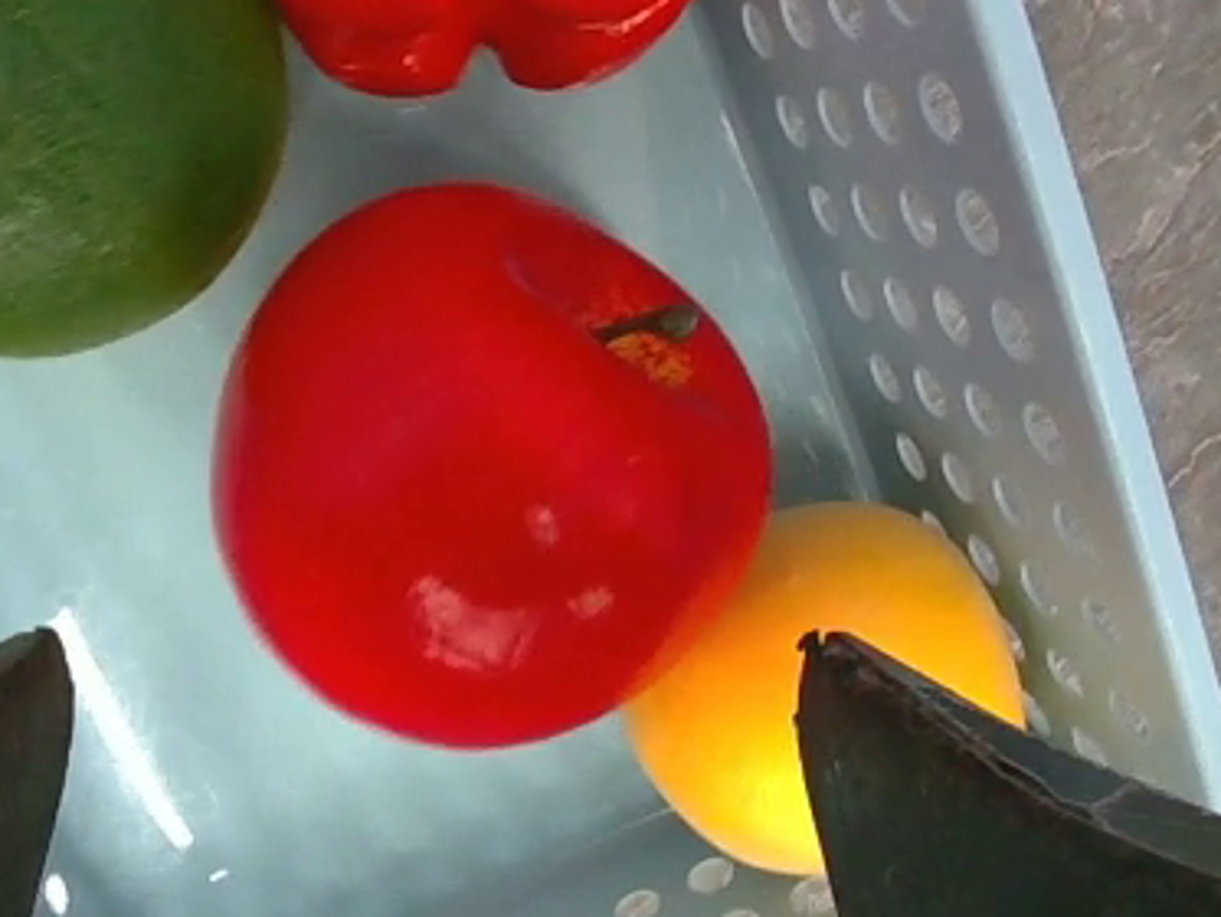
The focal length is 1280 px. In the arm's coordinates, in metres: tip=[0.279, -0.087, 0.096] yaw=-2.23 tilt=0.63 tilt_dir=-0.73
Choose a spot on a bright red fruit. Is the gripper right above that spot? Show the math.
Bright red fruit: at (492, 453)
Going straight down, the gripper lands at: (424, 612)
Gap right in the image: about 0.009 m
Gap up in the image: about 0.020 m
Image right, in the arm's axes = (cos(yaw), sin(yaw)) = (cos(-2.23), sin(-2.23)) = (-0.612, -0.790)
Image up, in the arm's axes = (-sin(yaw), cos(yaw)) = (0.790, -0.612)
Move = gap right * image right + gap up * image up = 0.009 * (-0.612, -0.790) + 0.020 * (0.790, -0.612) = (0.010, -0.019) m
Target = tip + move = (0.279, -0.087) + (0.010, -0.019) = (0.289, -0.106) m
Distance to move = sqrt(0.010^2 + (-0.019)^2) = 0.021 m
Lined up (within 0.02 m)? 0.021 >= 0.02, so no
